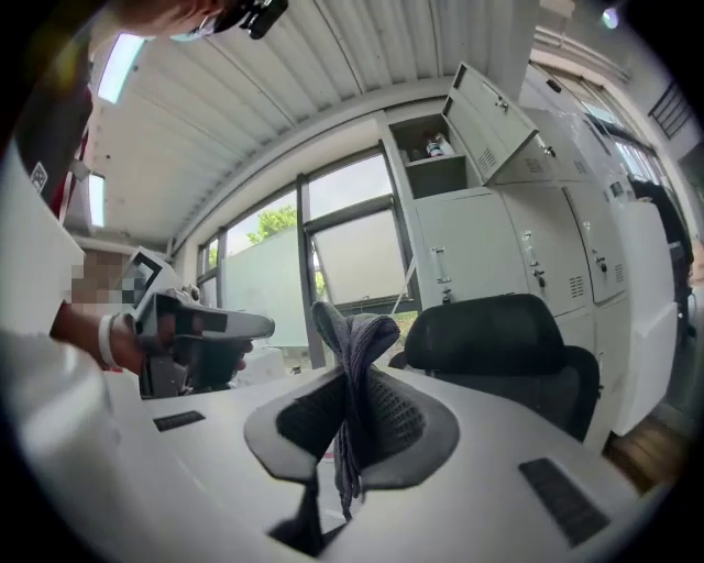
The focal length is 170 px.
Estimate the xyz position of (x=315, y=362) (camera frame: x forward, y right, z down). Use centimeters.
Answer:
(143.2, -37.1, 72.0)

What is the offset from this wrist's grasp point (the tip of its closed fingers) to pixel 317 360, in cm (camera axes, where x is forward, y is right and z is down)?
(133.3, -34.4, 64.8)

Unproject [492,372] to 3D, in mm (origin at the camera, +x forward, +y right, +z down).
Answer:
(284, 303, 196)

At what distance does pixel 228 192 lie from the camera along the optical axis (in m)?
1.75

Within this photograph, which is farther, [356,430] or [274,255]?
[274,255]

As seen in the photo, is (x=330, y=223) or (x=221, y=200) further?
(x=221, y=200)

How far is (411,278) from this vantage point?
1182 millimetres

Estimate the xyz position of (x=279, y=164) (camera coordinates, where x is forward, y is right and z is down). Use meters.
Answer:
(1.466, -0.803, -1.272)

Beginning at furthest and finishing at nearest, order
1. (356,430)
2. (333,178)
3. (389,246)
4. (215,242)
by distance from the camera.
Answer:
(215,242), (333,178), (389,246), (356,430)

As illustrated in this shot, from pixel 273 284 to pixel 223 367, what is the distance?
1785mm

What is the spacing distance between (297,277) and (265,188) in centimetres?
124.3

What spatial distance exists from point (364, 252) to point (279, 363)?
116.3 centimetres

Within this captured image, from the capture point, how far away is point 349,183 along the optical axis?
5.104ft

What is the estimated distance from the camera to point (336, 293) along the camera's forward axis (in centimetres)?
157.6

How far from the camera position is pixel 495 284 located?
0.41 m

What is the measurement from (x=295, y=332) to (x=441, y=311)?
1538 millimetres

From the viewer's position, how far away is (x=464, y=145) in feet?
1.49

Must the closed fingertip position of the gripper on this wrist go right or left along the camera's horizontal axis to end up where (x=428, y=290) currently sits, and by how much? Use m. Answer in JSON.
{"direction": "right", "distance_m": 0.226}

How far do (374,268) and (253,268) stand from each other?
1.52 m

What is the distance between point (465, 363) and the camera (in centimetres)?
32.8

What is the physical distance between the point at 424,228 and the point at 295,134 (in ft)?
5.65

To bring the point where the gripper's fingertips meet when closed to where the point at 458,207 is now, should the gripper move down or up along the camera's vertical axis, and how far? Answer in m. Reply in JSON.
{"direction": "up", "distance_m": 0.300}

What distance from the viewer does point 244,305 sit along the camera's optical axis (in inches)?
42.78

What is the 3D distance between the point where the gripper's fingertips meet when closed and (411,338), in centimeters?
35.3

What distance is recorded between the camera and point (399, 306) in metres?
1.22

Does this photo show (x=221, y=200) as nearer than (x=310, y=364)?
No

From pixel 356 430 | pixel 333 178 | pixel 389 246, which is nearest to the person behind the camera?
pixel 356 430
